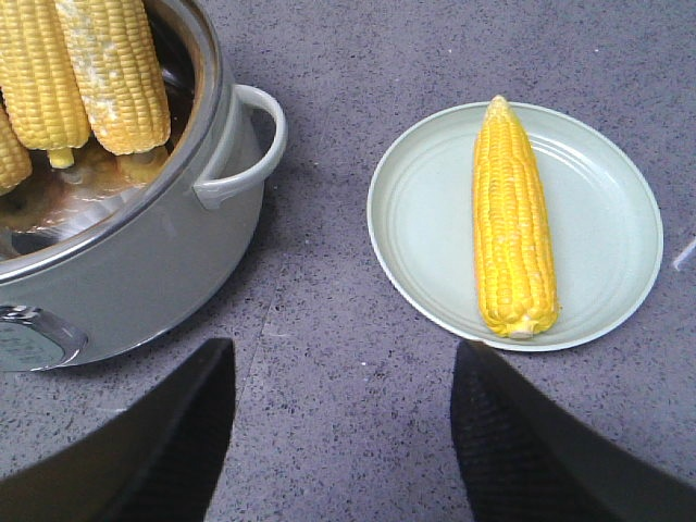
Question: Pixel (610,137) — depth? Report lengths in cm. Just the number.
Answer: 43.7

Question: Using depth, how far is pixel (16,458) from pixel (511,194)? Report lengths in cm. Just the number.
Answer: 35.2

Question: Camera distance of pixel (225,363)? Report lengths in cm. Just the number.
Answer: 10.5

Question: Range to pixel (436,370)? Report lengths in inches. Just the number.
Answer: 13.8

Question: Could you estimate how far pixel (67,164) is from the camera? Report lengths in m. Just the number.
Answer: 0.358

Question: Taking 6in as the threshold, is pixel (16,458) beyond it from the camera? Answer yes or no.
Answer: yes

